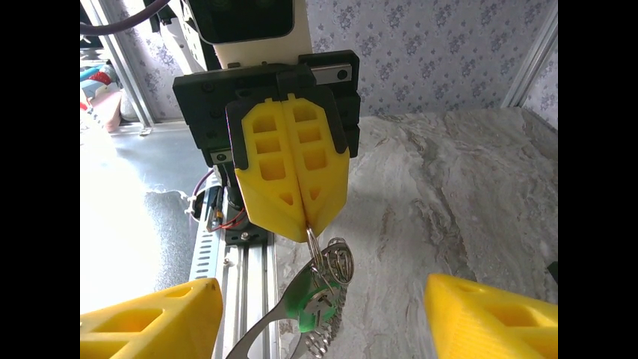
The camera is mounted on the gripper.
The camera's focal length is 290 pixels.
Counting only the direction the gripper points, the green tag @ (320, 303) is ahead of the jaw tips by 2.1 cm.
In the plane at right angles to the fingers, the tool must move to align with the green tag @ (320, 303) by 0.1 cm to the left and 2.9 cm down.
